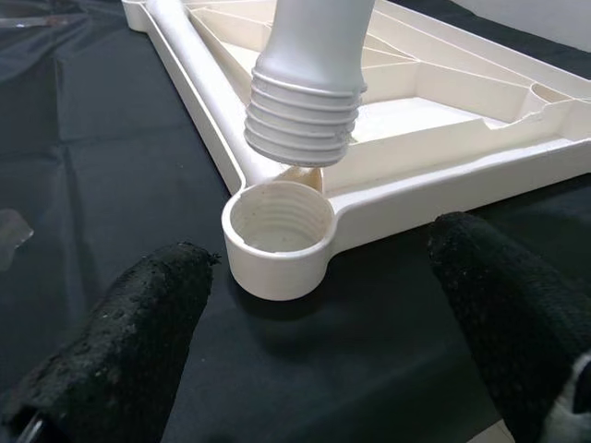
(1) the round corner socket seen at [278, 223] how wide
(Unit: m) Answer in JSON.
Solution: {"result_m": 0.052}
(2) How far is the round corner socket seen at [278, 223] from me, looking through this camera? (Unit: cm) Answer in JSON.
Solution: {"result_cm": 20.4}
